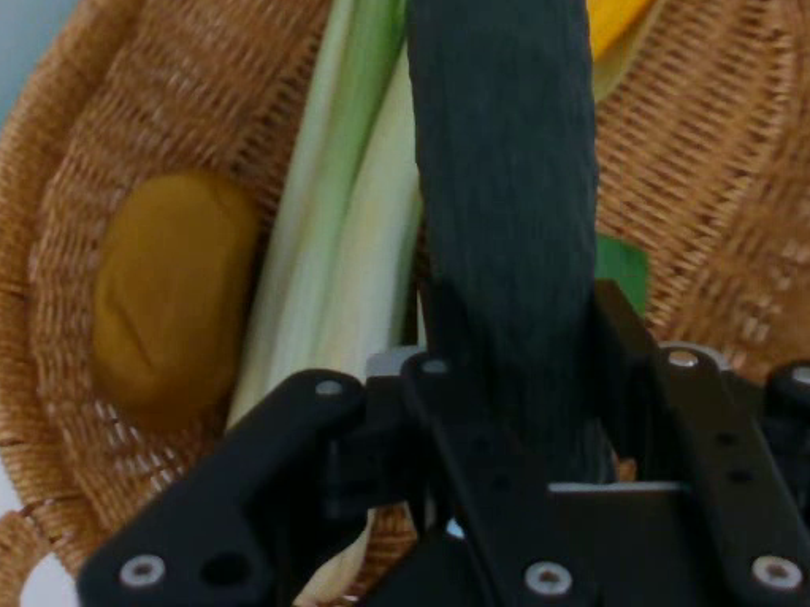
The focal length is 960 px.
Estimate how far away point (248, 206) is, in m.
0.343
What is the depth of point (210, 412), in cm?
34.4
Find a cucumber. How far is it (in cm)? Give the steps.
Pixel: (501, 132)
Edge pixels: (419, 165), (594, 154)
Apparent span = √((594 − 419)² + (165 − 154)²) = 175 px
True span ≈ 3.3 cm
Distance = focal length × true span ÷ apparent span = 960 × 3.3 ÷ 175 = 18.1 cm
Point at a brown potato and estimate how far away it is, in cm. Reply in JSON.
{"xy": [171, 295], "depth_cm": 32.3}
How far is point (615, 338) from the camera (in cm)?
16.3
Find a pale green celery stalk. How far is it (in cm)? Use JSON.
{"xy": [352, 229], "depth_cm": 32.6}
